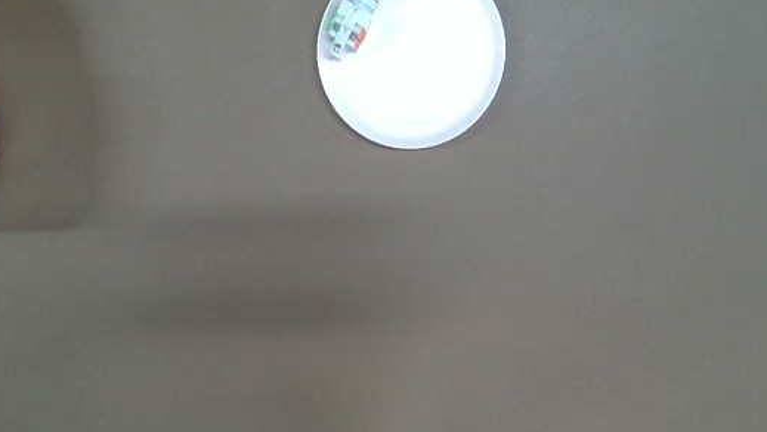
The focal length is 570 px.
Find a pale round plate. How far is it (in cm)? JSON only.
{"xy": [420, 80], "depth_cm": 57.5}
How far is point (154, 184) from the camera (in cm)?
60.8
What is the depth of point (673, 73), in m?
0.569
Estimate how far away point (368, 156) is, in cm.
59.6
